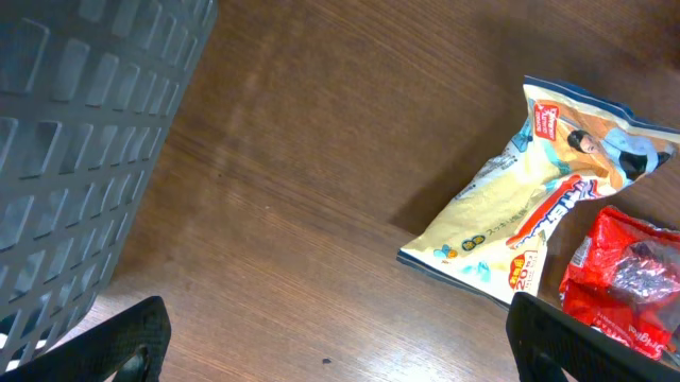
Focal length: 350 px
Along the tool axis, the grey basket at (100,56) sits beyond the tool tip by 10 centimetres.
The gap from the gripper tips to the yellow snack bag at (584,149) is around 23 centimetres.
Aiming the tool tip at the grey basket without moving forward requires 11 centimetres left and 6 centimetres up.
